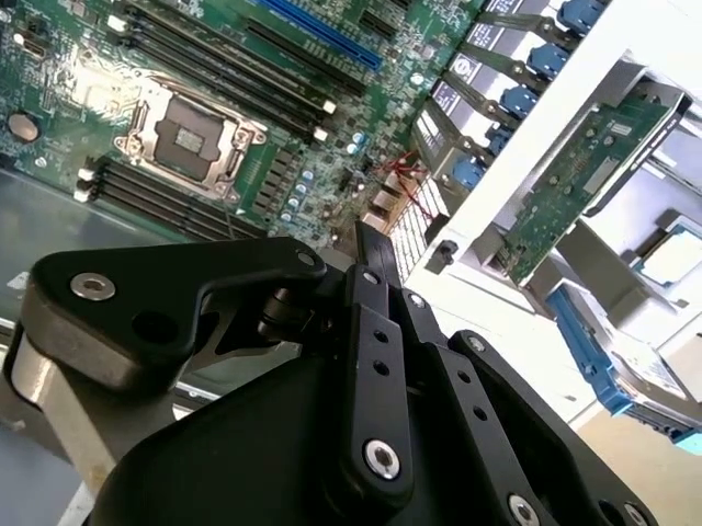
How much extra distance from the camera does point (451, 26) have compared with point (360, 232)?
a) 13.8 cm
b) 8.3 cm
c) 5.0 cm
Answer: a) 13.8 cm
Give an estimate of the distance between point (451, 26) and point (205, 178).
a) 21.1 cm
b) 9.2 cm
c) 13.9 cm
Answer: a) 21.1 cm
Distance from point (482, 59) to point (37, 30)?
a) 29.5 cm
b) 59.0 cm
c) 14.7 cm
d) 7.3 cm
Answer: a) 29.5 cm
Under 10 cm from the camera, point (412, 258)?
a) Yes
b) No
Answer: b) No
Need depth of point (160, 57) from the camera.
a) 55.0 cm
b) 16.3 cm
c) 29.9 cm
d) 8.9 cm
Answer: c) 29.9 cm
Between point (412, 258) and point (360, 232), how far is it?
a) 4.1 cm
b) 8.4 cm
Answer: b) 8.4 cm
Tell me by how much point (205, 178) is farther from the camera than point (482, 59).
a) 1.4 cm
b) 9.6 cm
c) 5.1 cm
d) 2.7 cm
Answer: b) 9.6 cm
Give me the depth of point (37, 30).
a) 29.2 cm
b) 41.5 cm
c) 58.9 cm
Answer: a) 29.2 cm
